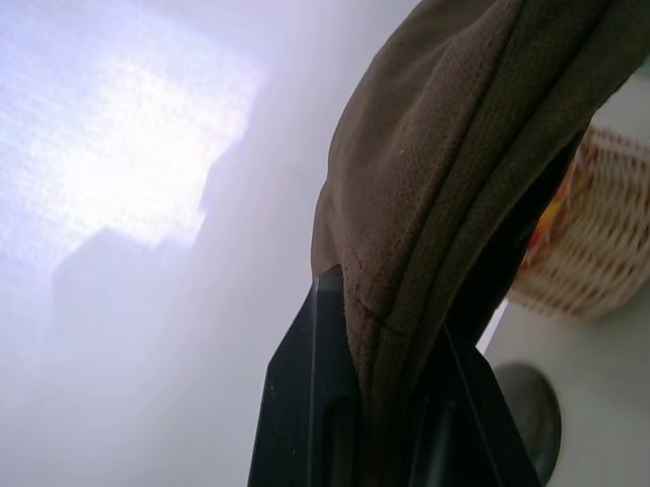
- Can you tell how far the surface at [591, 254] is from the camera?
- It's about 13.5 in away.
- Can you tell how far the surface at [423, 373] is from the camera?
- It's about 2.5 in away.
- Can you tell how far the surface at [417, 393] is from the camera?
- It's about 2.5 in away.
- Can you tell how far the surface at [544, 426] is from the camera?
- It's about 15.1 in away.
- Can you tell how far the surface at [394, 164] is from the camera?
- It's about 2.6 in away.
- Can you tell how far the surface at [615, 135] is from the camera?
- It's about 14.1 in away.
